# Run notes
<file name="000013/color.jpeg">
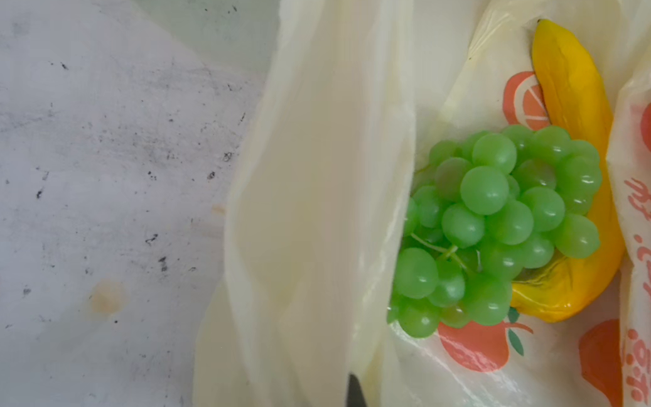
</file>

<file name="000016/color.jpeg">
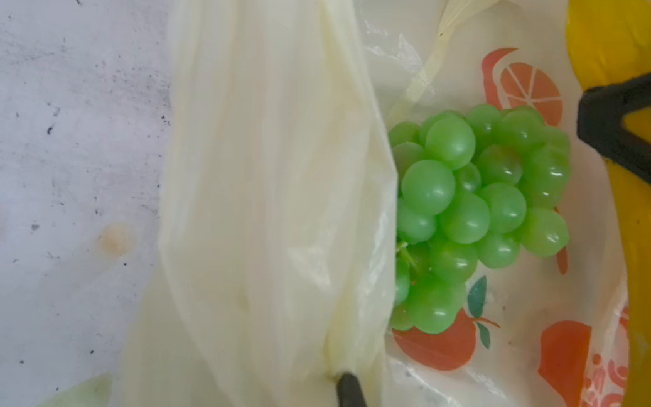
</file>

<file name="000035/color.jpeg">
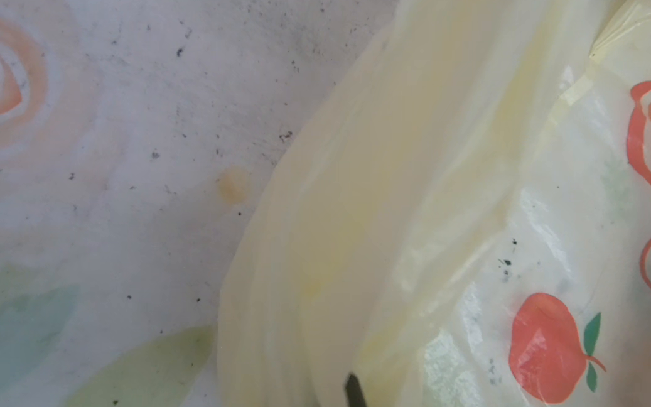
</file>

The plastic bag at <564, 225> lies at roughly 195 mm from the camera.
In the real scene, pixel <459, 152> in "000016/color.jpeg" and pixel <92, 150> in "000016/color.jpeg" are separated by 144 mm, point to point.
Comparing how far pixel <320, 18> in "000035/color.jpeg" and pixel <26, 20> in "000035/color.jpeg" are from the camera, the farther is pixel <320, 18> in "000035/color.jpeg".
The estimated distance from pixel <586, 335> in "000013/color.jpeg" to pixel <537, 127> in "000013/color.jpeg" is 118 mm.
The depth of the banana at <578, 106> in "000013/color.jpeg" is 246 mm.
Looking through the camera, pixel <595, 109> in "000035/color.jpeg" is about 202 mm away.
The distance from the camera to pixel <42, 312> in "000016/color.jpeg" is 157 mm.
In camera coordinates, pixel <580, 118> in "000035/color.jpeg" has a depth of 199 mm.
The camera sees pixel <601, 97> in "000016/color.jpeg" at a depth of 141 mm.
